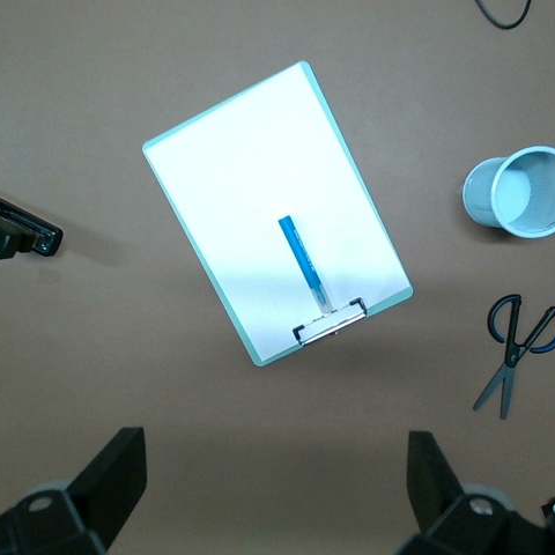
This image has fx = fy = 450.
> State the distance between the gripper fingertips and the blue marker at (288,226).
I estimate 394 millimeters.
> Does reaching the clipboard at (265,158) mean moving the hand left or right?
Pretty sure it's left.
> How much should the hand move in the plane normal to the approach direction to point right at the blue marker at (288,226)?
You'd move 12 millimeters left and 80 millimeters up.
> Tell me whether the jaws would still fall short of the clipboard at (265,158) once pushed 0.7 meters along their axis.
no
